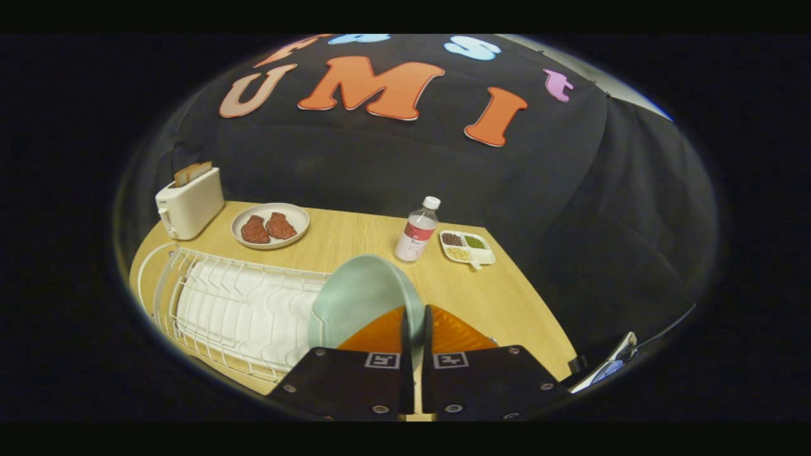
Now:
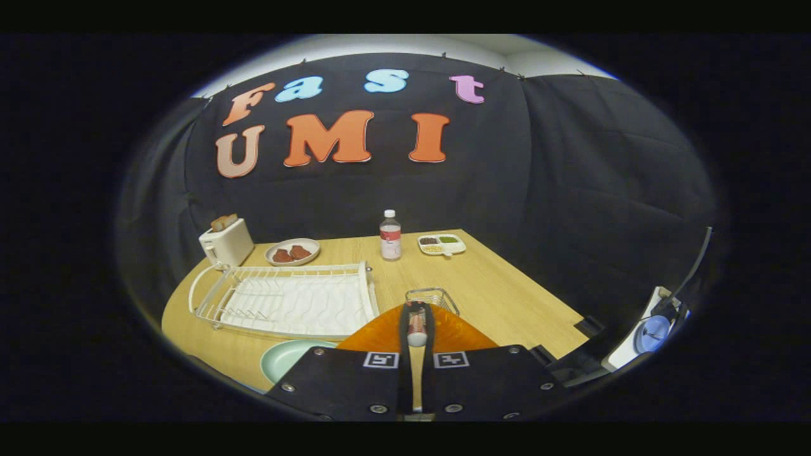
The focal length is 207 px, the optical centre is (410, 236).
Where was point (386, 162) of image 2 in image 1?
[433, 128]
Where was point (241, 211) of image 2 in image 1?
[221, 157]
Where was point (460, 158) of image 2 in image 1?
[519, 149]
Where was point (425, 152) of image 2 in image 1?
[485, 130]
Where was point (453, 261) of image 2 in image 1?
[479, 275]
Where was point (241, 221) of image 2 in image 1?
[213, 172]
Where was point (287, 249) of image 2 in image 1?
[265, 218]
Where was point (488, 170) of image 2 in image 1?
[540, 174]
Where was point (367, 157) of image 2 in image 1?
[413, 116]
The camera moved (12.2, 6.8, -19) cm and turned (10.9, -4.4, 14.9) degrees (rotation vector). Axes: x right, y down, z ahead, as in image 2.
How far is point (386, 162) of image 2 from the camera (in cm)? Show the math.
Match in image 1: (433, 128)
Lens distortion: too large to triangulate
Depth by eye: about 75.6 cm
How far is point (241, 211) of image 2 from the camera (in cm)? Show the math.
Match in image 1: (221, 157)
Lens distortion: too large to triangulate
Depth by eye: about 68.2 cm
